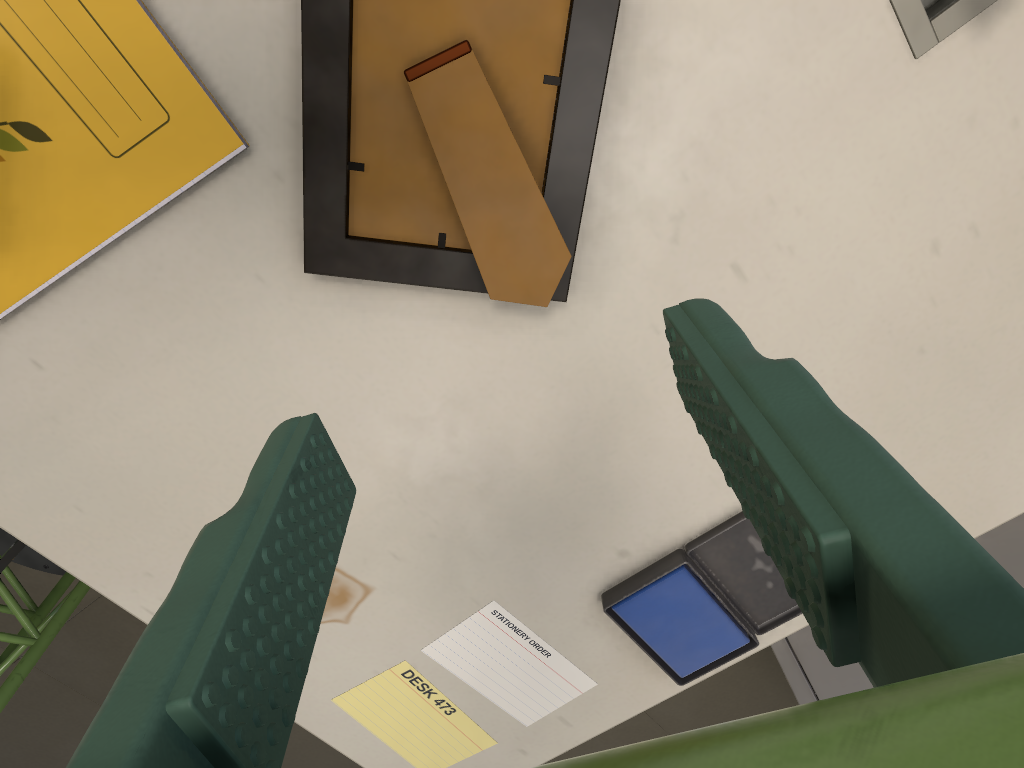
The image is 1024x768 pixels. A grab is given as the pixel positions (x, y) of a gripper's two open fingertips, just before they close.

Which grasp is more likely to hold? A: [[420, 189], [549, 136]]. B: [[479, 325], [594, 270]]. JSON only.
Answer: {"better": "A", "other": "slips"}

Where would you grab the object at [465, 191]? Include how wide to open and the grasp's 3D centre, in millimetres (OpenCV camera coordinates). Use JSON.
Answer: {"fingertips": [[435, 211], [552, 159]], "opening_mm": 65, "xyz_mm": [-10, -101, 336]}

